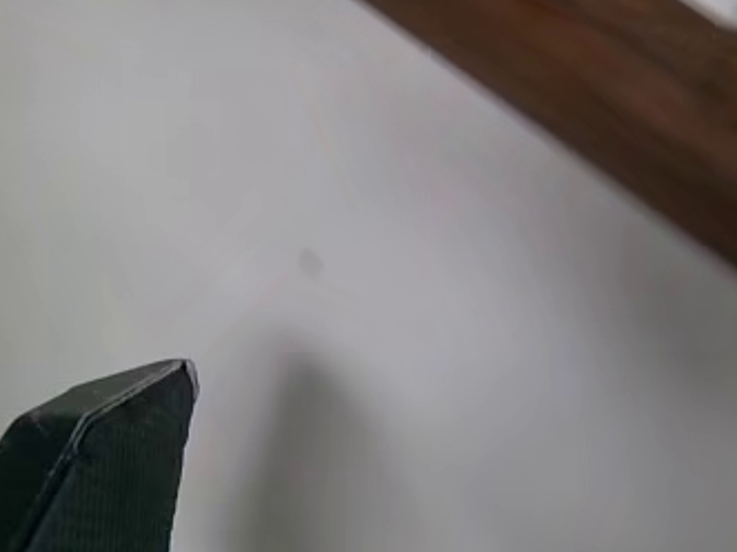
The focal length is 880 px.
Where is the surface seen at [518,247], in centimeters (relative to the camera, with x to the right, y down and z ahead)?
(2.6, -0.5, 15.0)

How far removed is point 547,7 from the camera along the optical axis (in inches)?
6.00

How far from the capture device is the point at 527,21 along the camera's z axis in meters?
0.15

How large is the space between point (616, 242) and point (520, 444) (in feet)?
0.13

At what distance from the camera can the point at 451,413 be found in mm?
137

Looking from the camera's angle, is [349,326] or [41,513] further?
[349,326]

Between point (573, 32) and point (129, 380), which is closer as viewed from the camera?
point (129, 380)

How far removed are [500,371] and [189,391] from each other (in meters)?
0.06

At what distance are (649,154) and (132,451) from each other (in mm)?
101

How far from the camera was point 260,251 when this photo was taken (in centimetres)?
15.2

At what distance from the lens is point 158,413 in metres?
0.09

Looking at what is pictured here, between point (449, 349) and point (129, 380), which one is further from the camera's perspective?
point (449, 349)

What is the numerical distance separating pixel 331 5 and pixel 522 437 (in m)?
0.10

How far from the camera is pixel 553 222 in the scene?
5.97 inches

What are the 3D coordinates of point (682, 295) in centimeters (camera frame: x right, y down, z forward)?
(5.2, 0.3, 14.3)

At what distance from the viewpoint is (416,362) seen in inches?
5.55

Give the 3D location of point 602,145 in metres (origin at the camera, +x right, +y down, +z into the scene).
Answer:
(0.041, -0.023, 0.152)

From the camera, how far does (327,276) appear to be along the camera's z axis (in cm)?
14.9

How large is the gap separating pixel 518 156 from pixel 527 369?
1.63 inches

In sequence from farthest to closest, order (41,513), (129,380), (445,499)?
(445,499)
(129,380)
(41,513)

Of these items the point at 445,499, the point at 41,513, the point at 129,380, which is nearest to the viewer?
the point at 41,513

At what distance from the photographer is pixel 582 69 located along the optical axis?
0.15 meters
